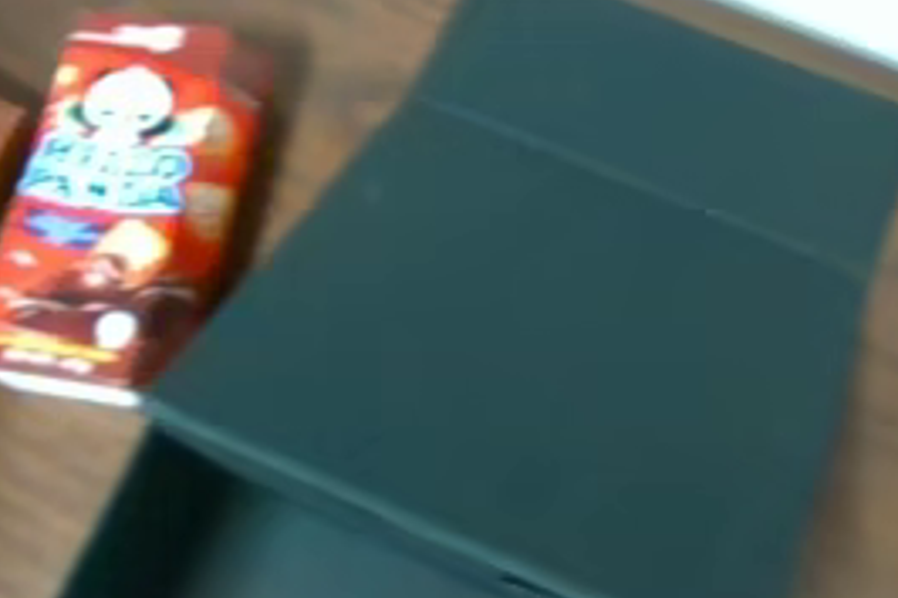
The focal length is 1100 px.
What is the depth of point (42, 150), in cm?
39.8
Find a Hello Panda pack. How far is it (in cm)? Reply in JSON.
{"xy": [119, 217], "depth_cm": 38.9}
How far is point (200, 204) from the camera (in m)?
0.400
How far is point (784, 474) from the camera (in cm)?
35.9
